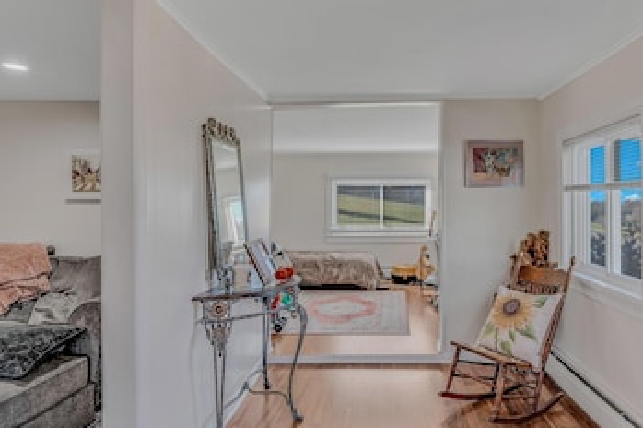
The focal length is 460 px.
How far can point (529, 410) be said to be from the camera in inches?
110

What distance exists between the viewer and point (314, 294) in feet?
22.4

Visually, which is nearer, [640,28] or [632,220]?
[640,28]

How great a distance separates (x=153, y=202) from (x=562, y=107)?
9.29 ft

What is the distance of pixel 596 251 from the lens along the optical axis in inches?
116

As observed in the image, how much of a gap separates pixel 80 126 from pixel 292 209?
4651 millimetres

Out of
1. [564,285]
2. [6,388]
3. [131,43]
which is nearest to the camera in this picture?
[131,43]

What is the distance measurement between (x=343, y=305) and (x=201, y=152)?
390cm

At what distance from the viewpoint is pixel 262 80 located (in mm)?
3321

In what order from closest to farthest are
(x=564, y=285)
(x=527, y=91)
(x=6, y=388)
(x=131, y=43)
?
(x=131, y=43) → (x=6, y=388) → (x=564, y=285) → (x=527, y=91)

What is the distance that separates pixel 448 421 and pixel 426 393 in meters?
0.42

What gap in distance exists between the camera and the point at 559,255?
3.25 metres

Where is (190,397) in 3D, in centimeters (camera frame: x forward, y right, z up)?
(239, -62, -90)

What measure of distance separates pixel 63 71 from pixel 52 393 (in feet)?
6.83

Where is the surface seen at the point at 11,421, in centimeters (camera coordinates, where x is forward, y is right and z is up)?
(229, -136, -93)

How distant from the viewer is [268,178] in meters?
3.91

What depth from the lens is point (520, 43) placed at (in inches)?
93.8

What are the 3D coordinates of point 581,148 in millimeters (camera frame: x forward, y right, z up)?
(3092, 1920, 482)

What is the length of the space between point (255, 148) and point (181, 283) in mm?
1496

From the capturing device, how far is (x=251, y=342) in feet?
11.3

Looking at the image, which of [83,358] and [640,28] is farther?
[83,358]

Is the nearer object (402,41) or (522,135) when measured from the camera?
(402,41)

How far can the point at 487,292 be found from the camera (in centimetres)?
368
